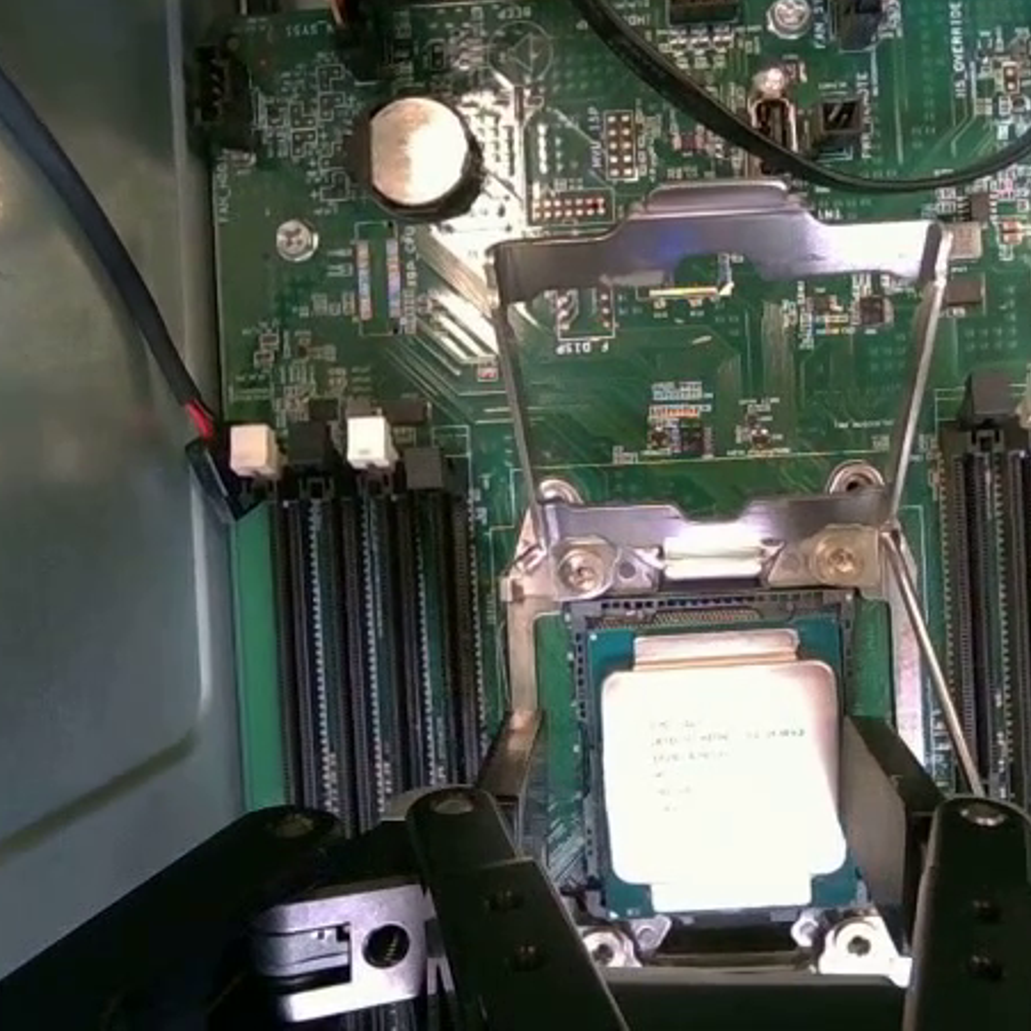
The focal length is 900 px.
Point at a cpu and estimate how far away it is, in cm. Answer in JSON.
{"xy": [716, 769], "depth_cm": 15.6}
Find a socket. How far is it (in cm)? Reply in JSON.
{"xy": [584, 629], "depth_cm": 16.7}
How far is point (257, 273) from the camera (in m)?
0.170
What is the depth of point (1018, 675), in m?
0.164
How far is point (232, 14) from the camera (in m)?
0.179
